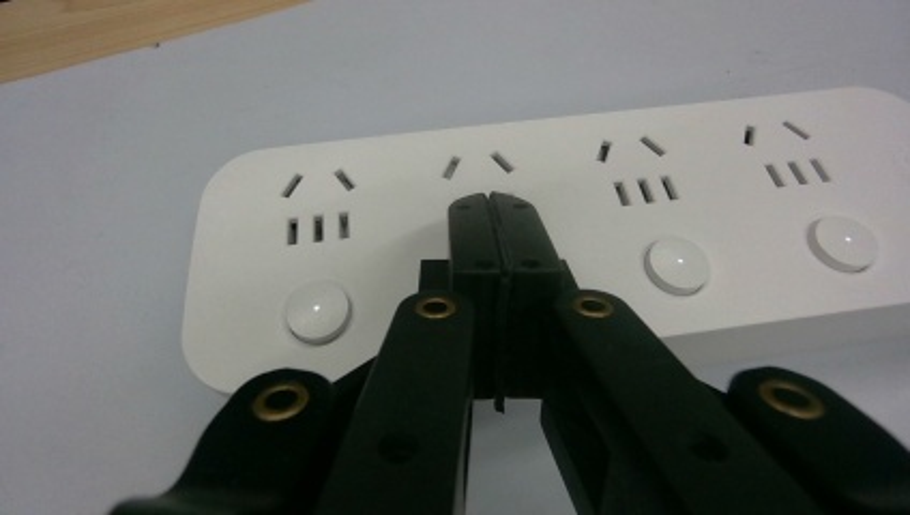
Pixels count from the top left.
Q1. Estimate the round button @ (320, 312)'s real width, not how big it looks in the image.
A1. 0.014 m

